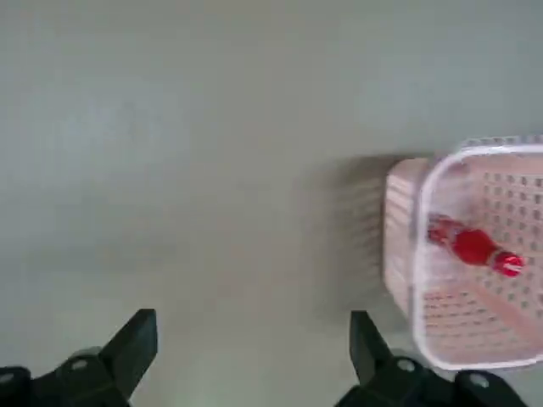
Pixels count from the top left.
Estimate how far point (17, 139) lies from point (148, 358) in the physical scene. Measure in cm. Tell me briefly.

The actual distance between point (148, 358) and point (17, 139) is close to 53.6 centimeters.

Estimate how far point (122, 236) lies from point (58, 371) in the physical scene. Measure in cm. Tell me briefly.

The actual distance between point (58, 371) and point (122, 236) is close to 48.4 centimeters.

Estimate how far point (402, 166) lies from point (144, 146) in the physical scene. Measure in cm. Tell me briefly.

The actual distance between point (144, 146) and point (402, 166) is close to 39.6 centimeters.

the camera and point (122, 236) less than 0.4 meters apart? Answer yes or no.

no

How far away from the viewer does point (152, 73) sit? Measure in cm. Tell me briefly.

In this image, the depth of point (152, 73) is roughly 49.0 centimeters.

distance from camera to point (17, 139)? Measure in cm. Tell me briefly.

In this image, the depth of point (17, 139) is roughly 50.4 centimeters.

